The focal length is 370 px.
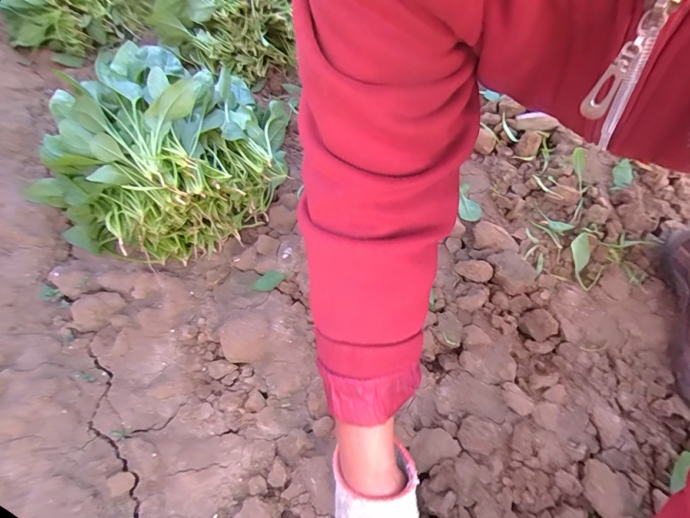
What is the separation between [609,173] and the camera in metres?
0.629

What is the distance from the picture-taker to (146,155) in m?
0.488

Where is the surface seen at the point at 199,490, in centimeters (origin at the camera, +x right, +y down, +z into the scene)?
(-17.7, 28.2, 44.9)

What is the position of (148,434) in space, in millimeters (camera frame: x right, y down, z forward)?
(-254, 226, 477)

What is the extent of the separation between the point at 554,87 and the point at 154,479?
56.7 cm

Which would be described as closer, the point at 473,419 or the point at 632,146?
the point at 632,146

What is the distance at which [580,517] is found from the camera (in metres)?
0.418

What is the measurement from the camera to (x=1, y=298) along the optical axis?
0.501 metres

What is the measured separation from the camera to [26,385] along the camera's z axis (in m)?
0.452

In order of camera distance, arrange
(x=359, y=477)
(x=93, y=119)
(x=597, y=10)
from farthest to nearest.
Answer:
(x=93, y=119)
(x=359, y=477)
(x=597, y=10)

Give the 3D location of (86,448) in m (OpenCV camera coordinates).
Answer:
(-0.312, 0.228, 0.445)

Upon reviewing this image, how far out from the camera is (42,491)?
1.325ft

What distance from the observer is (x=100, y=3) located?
939 millimetres

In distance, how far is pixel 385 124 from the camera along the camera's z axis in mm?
229

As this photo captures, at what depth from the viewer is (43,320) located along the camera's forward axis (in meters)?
0.516

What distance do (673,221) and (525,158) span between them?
247 millimetres

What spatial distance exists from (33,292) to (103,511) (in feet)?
1.017

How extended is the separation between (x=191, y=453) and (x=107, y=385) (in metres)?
0.152

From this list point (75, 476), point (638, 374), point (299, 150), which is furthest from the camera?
point (299, 150)

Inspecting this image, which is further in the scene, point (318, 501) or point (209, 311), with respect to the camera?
point (209, 311)

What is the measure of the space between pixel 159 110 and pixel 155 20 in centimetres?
57.4

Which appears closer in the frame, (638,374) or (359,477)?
(359,477)

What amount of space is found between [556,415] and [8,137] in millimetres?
1005
